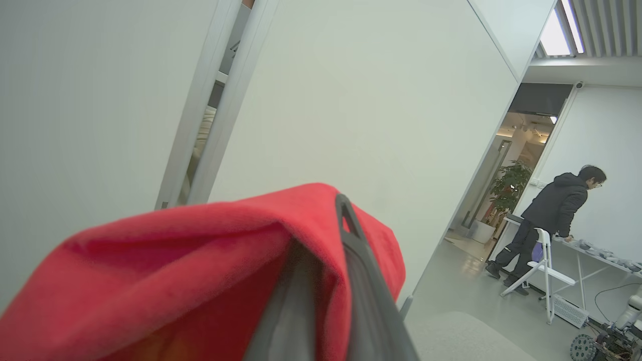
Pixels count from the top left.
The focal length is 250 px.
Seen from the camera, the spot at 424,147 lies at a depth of 77.7 cm.
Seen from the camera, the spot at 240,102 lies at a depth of 49.1 cm.
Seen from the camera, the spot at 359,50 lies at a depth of 54.8 cm.
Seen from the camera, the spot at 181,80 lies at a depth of 43.1 cm.
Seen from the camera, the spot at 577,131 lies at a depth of 259.7 cm.
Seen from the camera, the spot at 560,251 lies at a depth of 247.3 cm.
